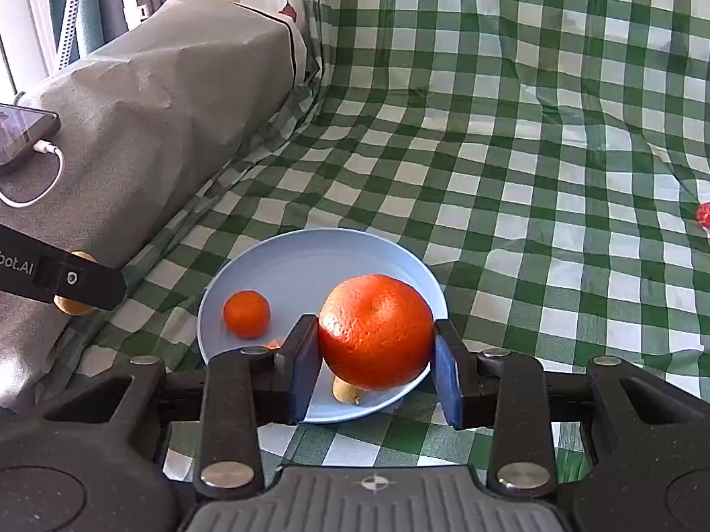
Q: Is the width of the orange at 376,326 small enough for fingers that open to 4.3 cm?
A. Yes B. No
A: A
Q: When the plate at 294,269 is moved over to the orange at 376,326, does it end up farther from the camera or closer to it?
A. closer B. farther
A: A
